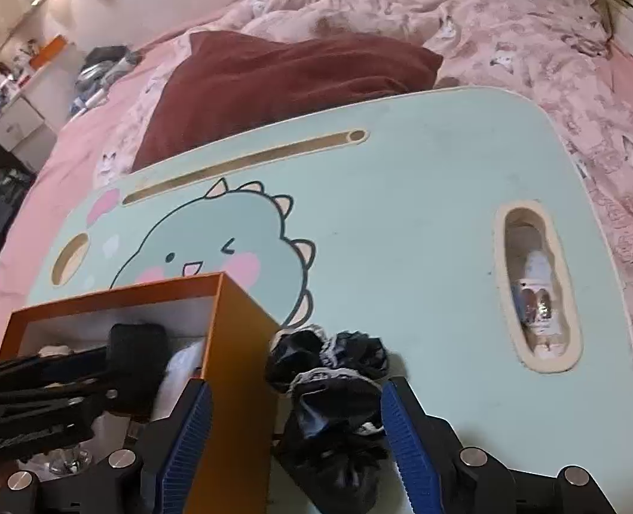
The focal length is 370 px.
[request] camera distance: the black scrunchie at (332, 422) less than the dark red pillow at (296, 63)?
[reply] Yes.
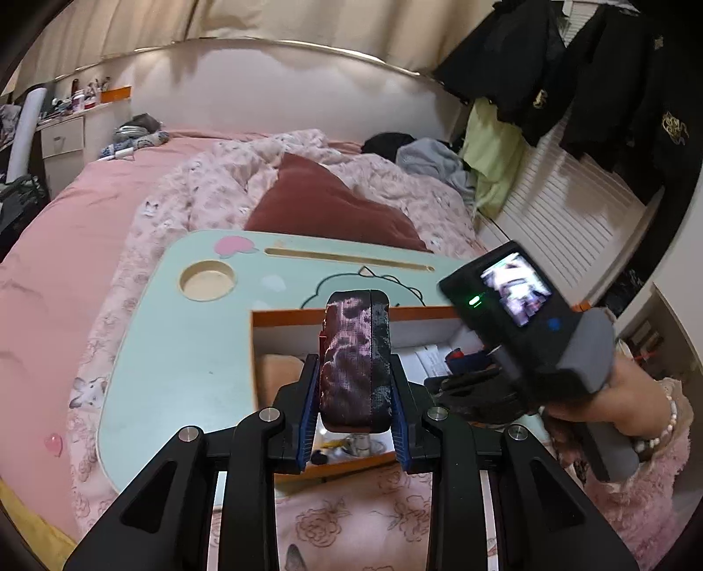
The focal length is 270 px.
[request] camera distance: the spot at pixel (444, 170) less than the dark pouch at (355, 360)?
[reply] No.
